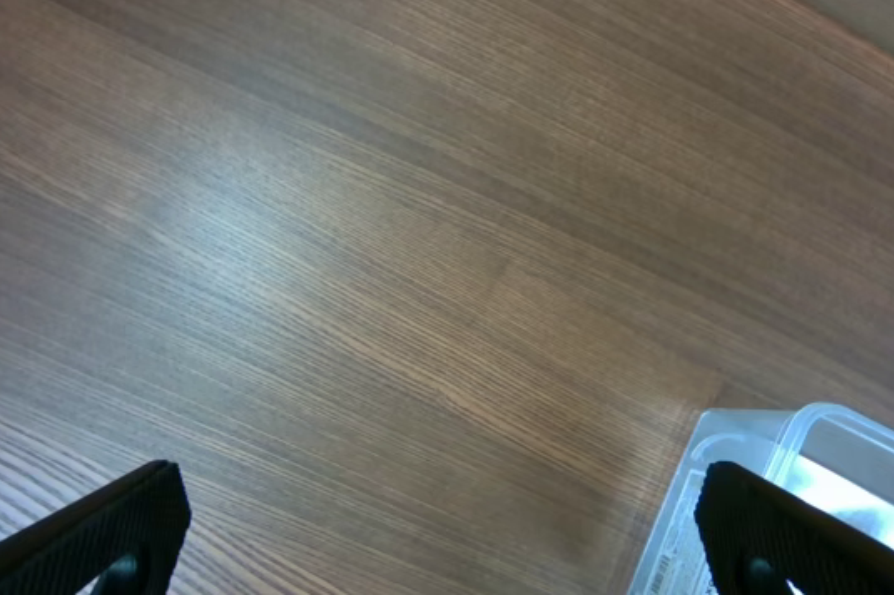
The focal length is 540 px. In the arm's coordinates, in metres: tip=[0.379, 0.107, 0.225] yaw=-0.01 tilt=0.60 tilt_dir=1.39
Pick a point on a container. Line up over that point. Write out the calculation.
Container: pixel (822, 452)
Where the gripper would land: (400, 402)
Gap right in the image ≈ 0.278 m
Gap up in the image ≈ -0.032 m
Image right, in the arm's axes = (cos(yaw), sin(yaw)) = (cos(-0.01), sin(-0.01)) = (1.000, -0.010)
Image up, in the arm's axes = (-sin(yaw), cos(yaw)) = (0.010, 1.000)
Move = gap right × image right + gap up × image up = 0.278 × (1.000, -0.010) + (-0.032) × (0.010, 1.000) = (0.278, -0.035) m
New position = tip + move = (0.379, 0.107) + (0.278, -0.035) = (0.657, 0.072) m
Distance to move = √(0.278² + (-0.035)²) = 0.280 m
Lined up before the move (within 0.02 m)? 0.280 ≥ 0.02, so no
